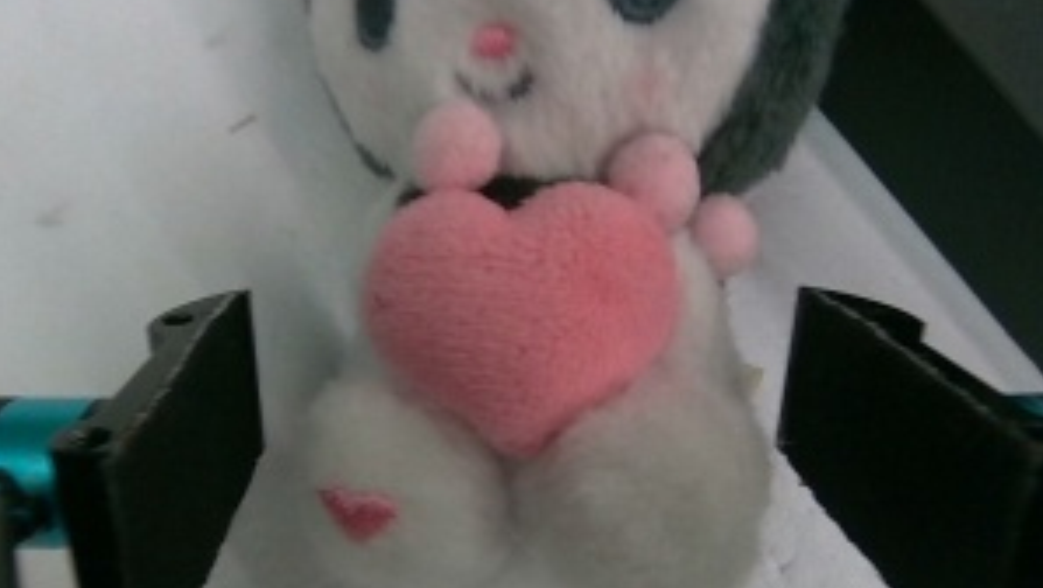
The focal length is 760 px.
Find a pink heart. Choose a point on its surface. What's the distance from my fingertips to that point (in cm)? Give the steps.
Where the fingertips would meet: at (501, 351), depth ≈ 11.2 cm
Pink heart: at (519, 299), depth ≈ 6.7 cm
Forward = object depth - fingertip depth = 6.7 - 11.2 = -4.5 cm
Right of the fingertips ≈ -0.2 cm
Down from the fingertips ≈ -0.7 cm
Total distance = √(forward² + right² + down²) = √((-4.5)² + (-0.2)² + (-0.7)²) = 4.6 cm
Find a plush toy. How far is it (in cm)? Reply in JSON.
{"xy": [572, 36], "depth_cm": 7.3}
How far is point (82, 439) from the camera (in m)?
0.06
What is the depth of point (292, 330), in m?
0.12
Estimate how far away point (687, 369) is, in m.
0.07
